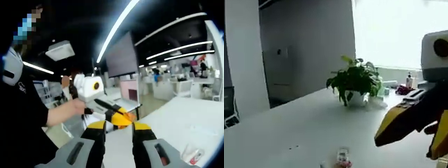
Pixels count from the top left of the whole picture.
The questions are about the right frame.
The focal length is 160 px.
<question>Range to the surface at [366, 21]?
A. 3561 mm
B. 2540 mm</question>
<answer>B</answer>
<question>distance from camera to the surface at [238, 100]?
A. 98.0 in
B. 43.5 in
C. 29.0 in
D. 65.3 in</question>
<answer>A</answer>
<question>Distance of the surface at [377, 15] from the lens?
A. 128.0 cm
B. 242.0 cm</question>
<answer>B</answer>
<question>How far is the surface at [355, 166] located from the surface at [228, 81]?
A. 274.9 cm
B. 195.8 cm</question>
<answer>A</answer>
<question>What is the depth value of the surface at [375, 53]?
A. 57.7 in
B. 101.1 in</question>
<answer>B</answer>
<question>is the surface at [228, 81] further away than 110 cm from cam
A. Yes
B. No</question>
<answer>A</answer>
